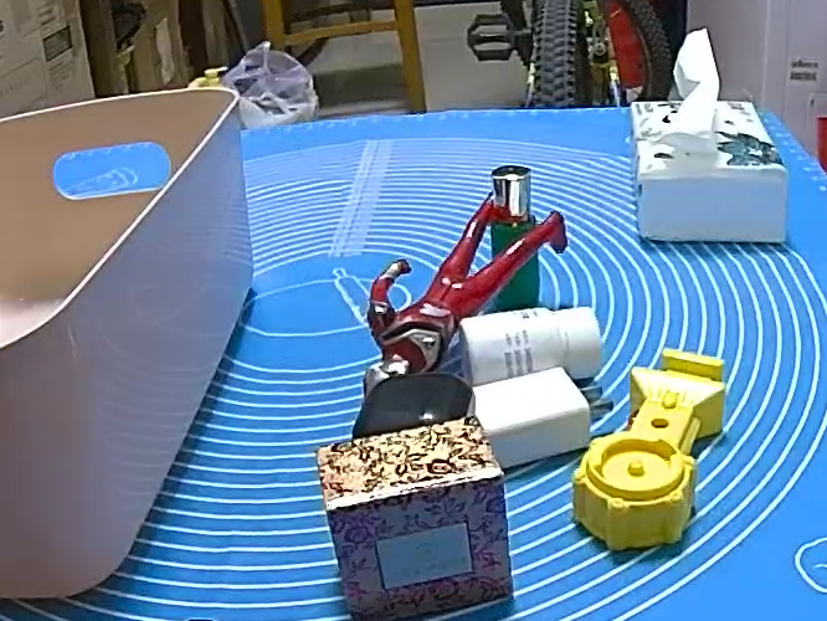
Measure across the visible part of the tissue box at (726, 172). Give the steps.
Real span: about 9.0 cm
Opposite edges: (635, 172), (786, 172)
Span in the image = 786 - 635 = 151 px
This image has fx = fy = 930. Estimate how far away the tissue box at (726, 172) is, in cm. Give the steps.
Distance = focal length * real span / span in the image = 930 * 9.0 / 151 = 55.4 cm
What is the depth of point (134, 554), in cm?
34.3
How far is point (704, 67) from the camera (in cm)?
53.4
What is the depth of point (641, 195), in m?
0.53
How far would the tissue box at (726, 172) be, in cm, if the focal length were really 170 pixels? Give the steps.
Distance = focal length * real span / span in the image = 170 * 9.0 / 151 = 10.1 cm
